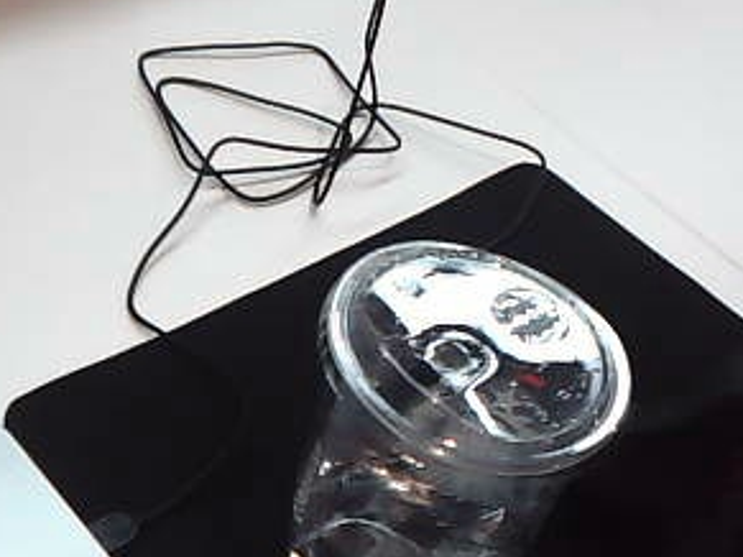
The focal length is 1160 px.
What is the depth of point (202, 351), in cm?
53.3
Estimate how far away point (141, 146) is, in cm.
62.7
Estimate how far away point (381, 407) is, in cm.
33.7
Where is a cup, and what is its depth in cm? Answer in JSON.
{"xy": [476, 379], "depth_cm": 34.4}
